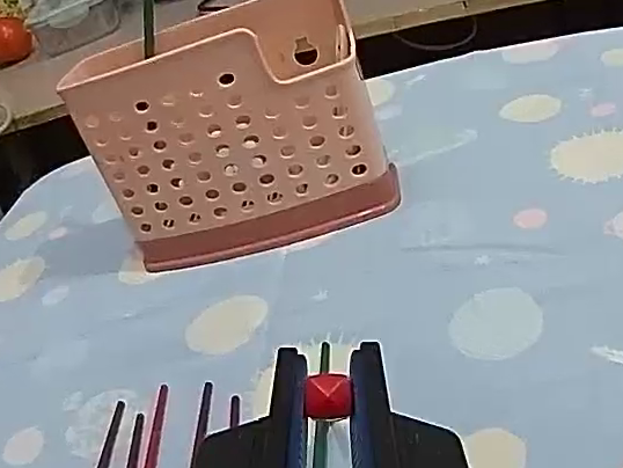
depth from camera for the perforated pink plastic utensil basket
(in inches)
17.3 inches

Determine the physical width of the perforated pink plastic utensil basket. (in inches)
7.1 inches

